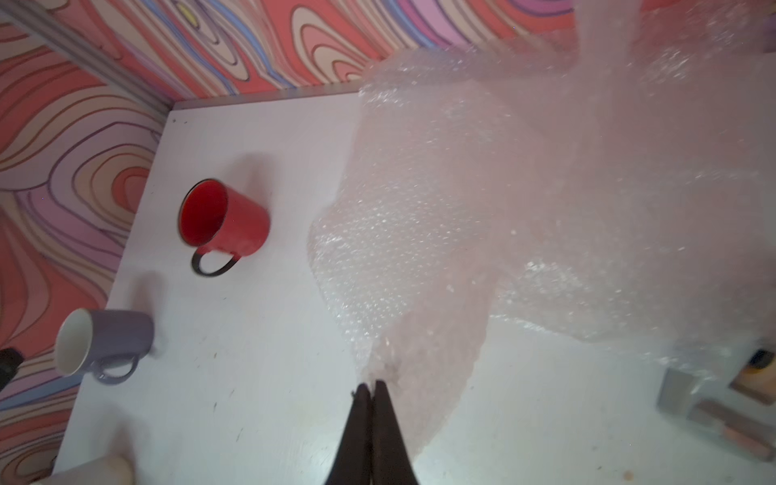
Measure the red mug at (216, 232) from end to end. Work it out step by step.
True size ≈ 13.3 cm
Edges: (194, 271), (240, 193)
Size in pixels = √((240 - 194)² + (271 - 193)²) = 91 px
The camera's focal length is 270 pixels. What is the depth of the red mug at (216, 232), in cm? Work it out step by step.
Depth = focal length × true size / size in pixels = 270 × 13.3 / 91 = 39.5 cm
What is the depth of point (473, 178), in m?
0.335
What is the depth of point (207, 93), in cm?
54.5
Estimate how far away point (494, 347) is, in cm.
28.8
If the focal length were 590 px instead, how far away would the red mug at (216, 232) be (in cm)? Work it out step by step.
Depth = focal length × true size / size in pixels = 590 × 13.3 / 91 = 86.2 cm
